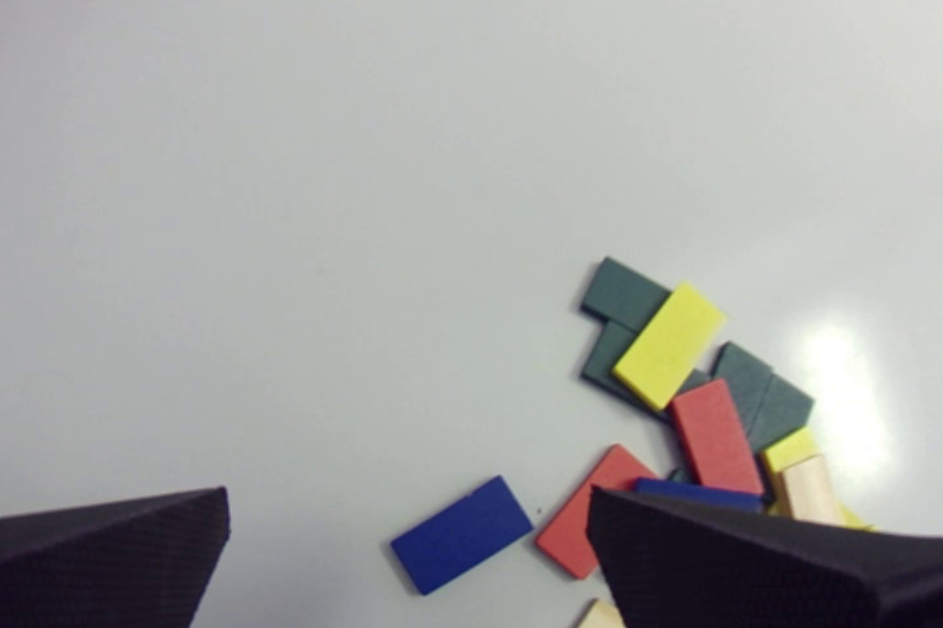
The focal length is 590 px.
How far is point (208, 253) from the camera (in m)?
0.223
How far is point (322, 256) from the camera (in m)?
0.216
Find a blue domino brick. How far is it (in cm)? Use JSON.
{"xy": [461, 537], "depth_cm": 18.1}
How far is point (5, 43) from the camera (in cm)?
29.3
